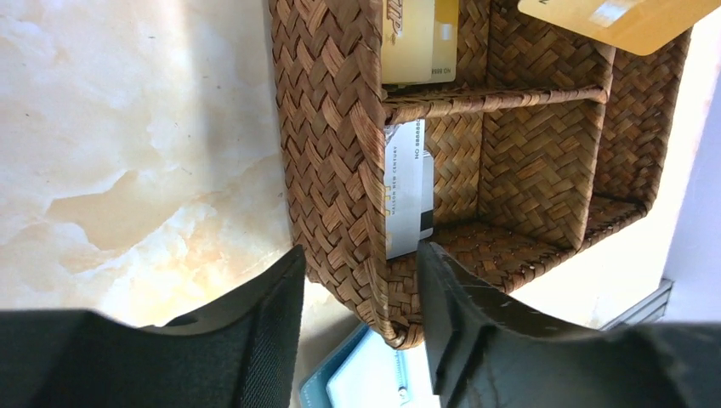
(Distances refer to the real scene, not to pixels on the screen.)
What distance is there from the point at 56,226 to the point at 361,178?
116mm

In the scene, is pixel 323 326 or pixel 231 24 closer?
pixel 231 24

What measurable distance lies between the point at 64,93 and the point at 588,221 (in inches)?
11.81

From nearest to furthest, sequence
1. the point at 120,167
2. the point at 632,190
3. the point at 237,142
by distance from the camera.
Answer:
the point at 120,167, the point at 237,142, the point at 632,190

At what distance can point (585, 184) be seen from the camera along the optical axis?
21.2 centimetres

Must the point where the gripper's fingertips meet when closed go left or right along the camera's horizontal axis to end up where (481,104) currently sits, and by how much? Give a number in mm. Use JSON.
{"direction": "right", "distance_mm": 44}

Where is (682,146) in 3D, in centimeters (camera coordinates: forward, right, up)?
(53.7, 46.7, 8.5)

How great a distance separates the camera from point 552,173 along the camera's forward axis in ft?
0.745

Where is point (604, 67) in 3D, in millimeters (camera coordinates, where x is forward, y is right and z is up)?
(191, 125, 72)

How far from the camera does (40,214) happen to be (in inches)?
5.22

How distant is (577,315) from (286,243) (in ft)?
1.402

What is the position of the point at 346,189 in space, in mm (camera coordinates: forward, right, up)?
(137, -7, 6)

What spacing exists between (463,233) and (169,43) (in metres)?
0.204

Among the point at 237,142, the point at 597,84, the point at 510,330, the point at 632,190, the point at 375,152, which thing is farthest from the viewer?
the point at 632,190

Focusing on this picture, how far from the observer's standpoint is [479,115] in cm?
25.6

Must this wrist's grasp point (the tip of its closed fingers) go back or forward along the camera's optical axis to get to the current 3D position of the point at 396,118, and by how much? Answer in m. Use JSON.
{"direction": "back", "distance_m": 0.031}

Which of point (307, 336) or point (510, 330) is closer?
point (510, 330)

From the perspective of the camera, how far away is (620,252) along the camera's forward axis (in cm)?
49.1

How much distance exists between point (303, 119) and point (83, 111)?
0.079m

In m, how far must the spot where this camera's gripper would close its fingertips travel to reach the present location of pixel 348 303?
0.028

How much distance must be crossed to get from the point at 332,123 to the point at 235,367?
92mm

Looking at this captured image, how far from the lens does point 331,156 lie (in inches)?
5.48

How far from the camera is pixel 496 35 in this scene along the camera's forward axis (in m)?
0.241

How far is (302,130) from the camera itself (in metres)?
0.154

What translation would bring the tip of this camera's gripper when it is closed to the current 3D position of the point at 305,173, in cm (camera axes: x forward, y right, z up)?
(1.2, -2.7, 3.3)

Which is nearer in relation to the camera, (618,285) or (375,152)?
(375,152)

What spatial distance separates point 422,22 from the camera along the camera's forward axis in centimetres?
18.9
